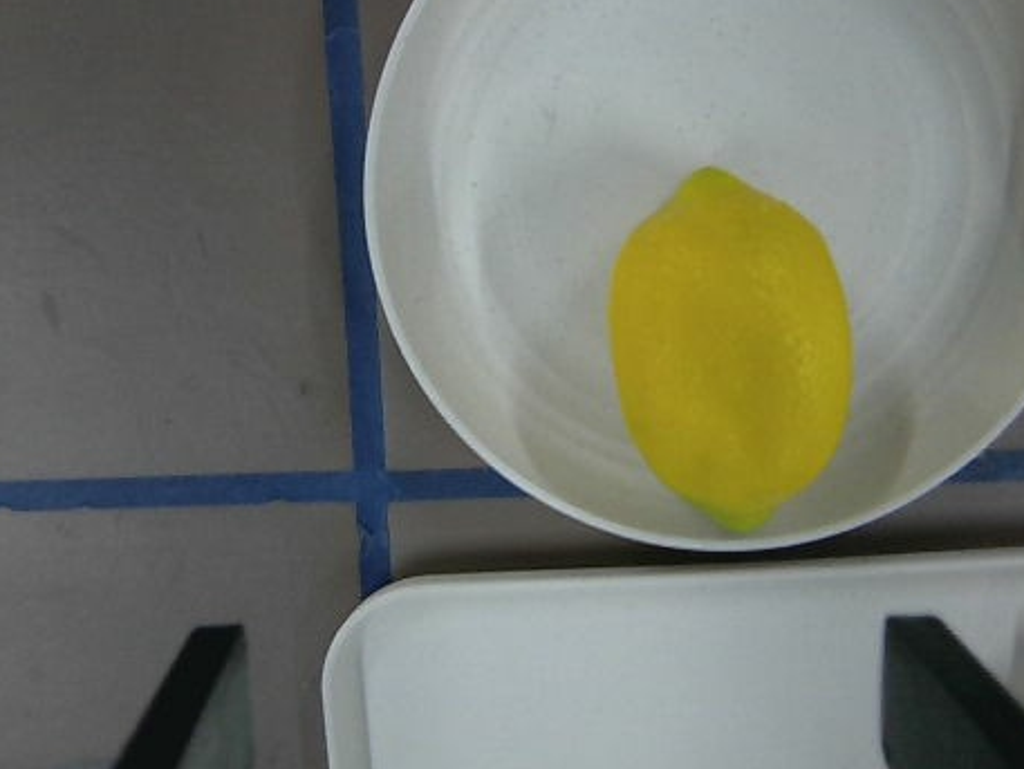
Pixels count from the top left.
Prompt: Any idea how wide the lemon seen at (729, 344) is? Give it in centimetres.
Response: 7.3 centimetres

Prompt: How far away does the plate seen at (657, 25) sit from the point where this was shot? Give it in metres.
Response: 0.292 metres

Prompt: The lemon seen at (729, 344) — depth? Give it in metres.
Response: 0.247 metres

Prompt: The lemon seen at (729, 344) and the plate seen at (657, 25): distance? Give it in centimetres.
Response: 9.7 centimetres

